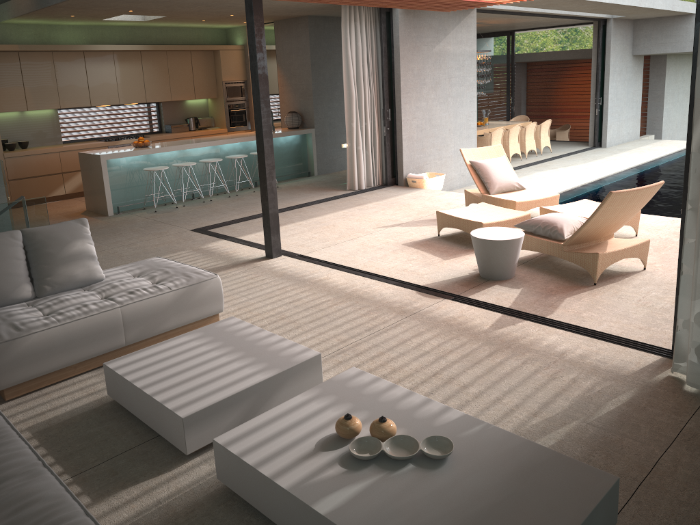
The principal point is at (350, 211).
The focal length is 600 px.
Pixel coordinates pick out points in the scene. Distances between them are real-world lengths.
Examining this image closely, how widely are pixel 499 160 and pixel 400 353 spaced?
4609 mm

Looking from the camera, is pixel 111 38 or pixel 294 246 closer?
pixel 294 246

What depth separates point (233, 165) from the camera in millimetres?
10159

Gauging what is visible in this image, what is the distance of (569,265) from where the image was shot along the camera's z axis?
18.6 feet

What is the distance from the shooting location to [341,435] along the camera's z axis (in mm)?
2625

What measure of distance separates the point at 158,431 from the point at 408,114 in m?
7.67

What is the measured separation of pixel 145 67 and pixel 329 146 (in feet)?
12.3

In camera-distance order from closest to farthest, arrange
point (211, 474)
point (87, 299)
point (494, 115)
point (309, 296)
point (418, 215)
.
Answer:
1. point (211, 474)
2. point (87, 299)
3. point (309, 296)
4. point (418, 215)
5. point (494, 115)

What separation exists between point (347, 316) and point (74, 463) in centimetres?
219

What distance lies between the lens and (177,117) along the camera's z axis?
12.3 meters

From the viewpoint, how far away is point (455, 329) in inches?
170

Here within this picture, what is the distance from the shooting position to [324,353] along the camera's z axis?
4063 millimetres

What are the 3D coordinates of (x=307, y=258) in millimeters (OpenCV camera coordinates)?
(-435, 479, 6256)

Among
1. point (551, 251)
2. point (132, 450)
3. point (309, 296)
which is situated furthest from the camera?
point (551, 251)

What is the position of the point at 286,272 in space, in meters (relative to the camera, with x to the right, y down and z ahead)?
(-0.62, 0.58, 5.82)

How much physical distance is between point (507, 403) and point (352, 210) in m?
5.35

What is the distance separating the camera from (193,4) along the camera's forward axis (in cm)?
876

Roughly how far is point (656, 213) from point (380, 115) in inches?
176

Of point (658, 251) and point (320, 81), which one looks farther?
point (320, 81)

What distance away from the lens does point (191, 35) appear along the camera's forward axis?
12.3 meters

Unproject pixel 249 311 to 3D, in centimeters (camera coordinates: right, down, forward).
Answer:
(-81, 80, 487)

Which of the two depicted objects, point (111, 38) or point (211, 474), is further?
point (111, 38)

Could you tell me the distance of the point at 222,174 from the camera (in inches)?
385
